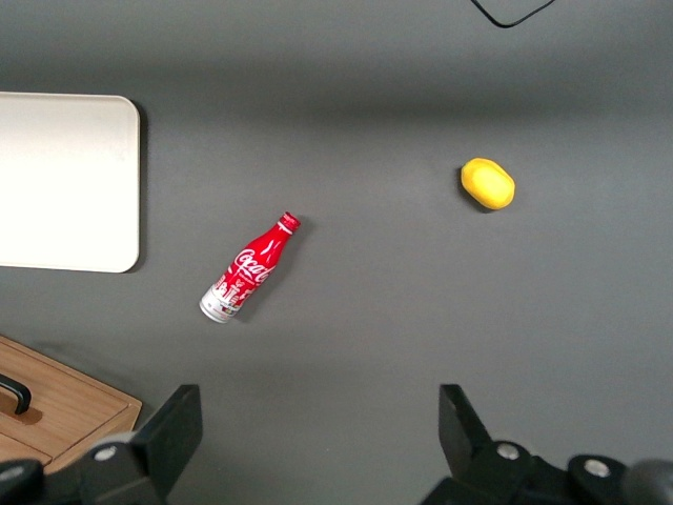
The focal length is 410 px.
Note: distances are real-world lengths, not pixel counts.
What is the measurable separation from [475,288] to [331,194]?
260mm

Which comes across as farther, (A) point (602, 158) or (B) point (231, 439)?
(B) point (231, 439)

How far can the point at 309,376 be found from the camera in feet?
2.089

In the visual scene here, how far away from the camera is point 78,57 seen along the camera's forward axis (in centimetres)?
61.6

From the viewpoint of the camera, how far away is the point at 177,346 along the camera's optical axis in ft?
2.117

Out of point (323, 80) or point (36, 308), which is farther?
point (36, 308)

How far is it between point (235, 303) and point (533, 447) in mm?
511

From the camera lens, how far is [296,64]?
1.968 feet

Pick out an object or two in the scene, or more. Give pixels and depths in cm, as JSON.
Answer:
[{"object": "cabinet", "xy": [63, 410], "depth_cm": 56.7}]

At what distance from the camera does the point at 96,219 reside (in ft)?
2.083

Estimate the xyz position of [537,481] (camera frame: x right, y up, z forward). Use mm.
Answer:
(44, -51, 90)

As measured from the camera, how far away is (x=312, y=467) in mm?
649

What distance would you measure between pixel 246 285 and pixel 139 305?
19.8 cm

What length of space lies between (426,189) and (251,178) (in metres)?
0.264

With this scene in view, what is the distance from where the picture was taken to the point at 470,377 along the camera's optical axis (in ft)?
2.042

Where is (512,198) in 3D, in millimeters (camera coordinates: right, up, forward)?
(253, 81, 597)

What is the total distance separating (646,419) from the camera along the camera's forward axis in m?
0.613
